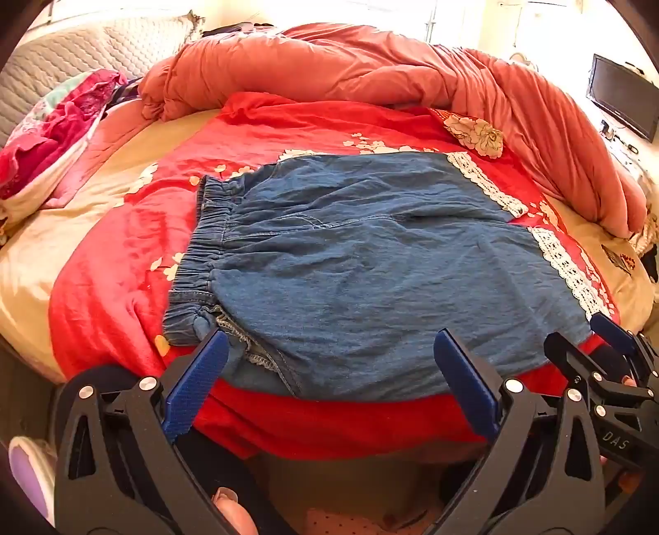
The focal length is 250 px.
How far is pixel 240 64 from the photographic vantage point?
493 mm

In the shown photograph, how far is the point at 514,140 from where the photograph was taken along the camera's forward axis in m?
0.49

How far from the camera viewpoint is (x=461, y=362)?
0.260ft

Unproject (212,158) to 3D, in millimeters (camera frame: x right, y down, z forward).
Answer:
(-189, -170, 357)

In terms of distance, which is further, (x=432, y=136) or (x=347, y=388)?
(x=432, y=136)

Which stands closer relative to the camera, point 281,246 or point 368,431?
point 368,431

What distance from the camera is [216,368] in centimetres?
9.4

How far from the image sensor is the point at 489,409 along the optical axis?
57mm

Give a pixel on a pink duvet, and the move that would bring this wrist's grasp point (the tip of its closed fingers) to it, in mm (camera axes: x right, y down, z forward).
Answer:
(371, 70), offset (113, -541, 391)

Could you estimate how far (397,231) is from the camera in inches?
10.07

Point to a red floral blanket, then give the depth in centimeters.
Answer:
(124, 268), 20.0 centimeters

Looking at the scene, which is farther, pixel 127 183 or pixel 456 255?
pixel 127 183

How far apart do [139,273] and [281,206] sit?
0.17 meters

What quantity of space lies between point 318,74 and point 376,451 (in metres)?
0.73

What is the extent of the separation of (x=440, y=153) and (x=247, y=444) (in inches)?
22.11

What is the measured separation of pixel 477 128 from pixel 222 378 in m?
0.66

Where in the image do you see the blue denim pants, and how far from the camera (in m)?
(371,264), 0.219 m

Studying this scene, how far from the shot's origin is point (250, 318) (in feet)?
0.51

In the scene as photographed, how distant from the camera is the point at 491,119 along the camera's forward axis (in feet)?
1.66

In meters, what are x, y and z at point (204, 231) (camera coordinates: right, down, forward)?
(-0.118, -0.029, 0.222)
